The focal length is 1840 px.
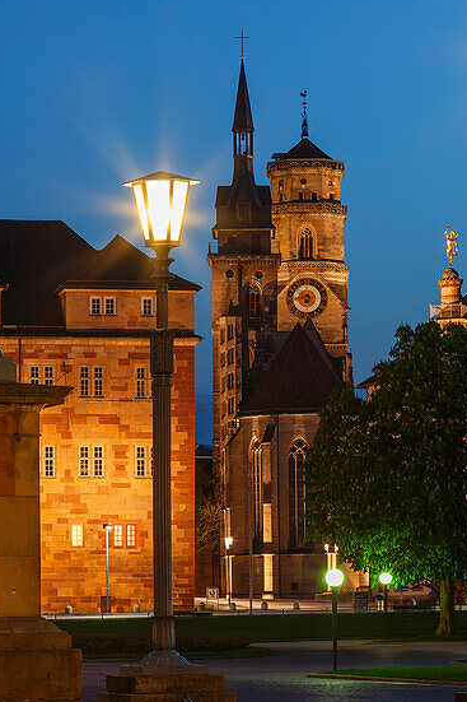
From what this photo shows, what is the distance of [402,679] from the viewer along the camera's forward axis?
113 ft

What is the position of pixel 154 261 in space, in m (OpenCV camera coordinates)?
(-0.61, -0.69, 14.39)

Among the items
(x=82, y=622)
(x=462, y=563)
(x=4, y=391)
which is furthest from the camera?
(x=82, y=622)

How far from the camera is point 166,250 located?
14.1 m

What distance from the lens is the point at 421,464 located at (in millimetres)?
57864

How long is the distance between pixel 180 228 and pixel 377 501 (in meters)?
45.3

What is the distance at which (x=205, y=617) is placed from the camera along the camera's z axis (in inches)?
3059

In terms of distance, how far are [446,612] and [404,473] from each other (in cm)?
460

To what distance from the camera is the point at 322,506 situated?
200ft

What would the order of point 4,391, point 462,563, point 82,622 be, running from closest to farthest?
point 4,391 < point 462,563 < point 82,622

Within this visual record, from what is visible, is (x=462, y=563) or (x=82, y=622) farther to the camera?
(x=82, y=622)

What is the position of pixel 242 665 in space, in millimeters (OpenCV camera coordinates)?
(202, 7144, 41698)

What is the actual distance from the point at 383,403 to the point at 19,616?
4481 centimetres

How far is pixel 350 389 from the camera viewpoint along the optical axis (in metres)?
64.6

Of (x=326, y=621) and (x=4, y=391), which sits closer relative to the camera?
(x=4, y=391)

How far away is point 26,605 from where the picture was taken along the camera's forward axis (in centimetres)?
1551

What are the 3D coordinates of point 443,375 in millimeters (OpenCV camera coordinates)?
(6742, 778, 59182)

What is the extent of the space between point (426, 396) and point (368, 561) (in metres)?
5.61

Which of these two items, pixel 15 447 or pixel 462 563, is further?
pixel 462 563

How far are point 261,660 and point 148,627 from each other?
16.2 metres

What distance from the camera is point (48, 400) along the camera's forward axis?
15.9 m

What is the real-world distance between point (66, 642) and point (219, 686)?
124 inches

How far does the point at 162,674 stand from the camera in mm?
12252
